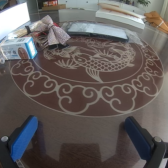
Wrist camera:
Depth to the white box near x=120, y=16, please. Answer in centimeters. about 33.1 cm
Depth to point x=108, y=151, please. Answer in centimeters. about 9.3 cm
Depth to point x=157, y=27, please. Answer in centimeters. about 130.6 cm
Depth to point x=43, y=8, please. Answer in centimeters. about 224.8 cm
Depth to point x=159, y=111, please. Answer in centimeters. about 12.2 cm
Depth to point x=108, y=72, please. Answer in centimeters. about 16.4 cm
